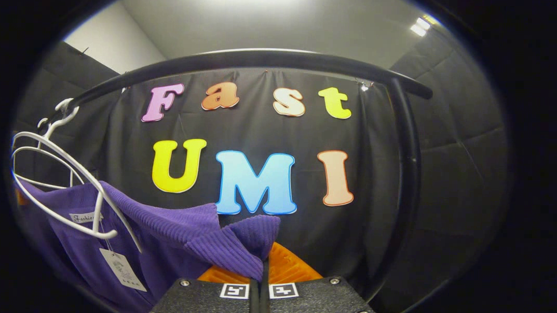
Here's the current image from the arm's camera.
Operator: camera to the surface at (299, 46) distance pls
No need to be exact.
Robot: 1956 mm
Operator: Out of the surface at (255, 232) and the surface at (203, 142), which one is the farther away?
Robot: the surface at (203, 142)
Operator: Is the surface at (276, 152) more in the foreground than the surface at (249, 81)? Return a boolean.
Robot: true
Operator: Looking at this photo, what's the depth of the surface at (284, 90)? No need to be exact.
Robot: 1048 mm
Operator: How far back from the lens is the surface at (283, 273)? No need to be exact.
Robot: 77 mm
